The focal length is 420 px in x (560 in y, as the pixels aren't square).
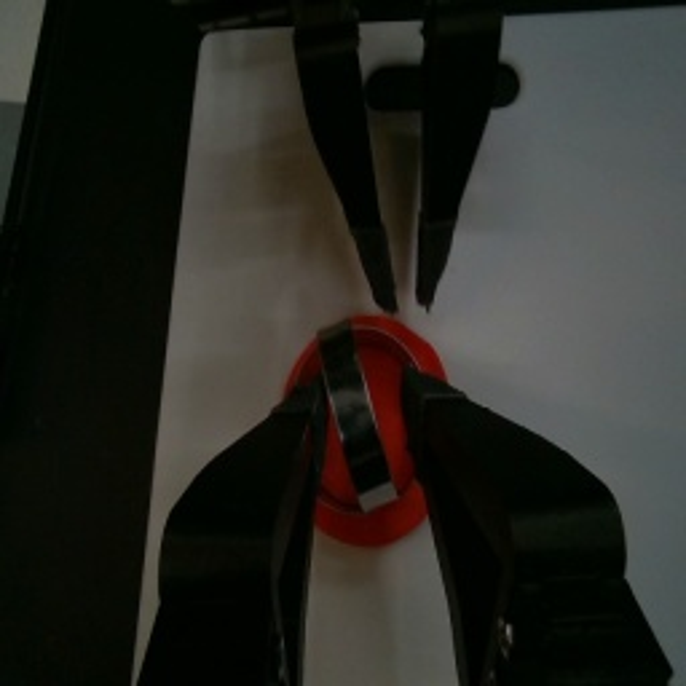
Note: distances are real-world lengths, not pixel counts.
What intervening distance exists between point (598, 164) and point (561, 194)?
24mm

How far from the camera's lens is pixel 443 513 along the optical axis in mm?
113

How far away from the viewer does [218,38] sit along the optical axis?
254 millimetres

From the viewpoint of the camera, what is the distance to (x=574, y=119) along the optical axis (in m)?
0.22

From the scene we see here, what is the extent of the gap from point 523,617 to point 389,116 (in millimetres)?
210

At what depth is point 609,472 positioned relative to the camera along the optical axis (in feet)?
0.62

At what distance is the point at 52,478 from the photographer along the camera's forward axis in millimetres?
215

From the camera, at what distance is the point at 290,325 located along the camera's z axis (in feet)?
0.71

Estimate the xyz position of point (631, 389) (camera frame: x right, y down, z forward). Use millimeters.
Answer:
(137, 16, 195)

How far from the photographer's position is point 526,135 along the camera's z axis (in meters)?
0.22

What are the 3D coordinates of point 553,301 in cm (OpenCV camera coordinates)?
(10.6, -1.6, 20.7)

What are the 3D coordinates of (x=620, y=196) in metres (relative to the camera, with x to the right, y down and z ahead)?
(0.144, -0.057, 0.213)

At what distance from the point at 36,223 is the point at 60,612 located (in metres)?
0.16

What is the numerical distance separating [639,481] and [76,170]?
323 mm

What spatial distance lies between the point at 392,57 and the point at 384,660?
23.5 cm

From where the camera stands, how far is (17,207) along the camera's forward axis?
9.69 inches

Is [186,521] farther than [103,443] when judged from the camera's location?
No

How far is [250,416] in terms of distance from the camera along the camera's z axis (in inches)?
8.30

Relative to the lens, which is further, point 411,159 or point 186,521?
point 411,159

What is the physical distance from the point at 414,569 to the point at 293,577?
102 millimetres

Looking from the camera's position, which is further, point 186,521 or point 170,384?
point 170,384
